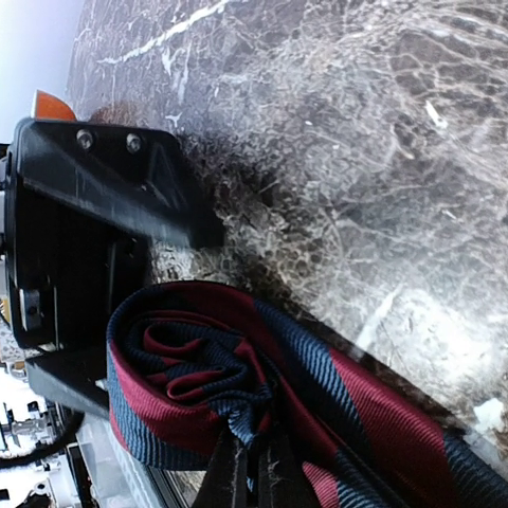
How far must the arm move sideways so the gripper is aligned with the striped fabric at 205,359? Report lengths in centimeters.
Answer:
1.3 cm left
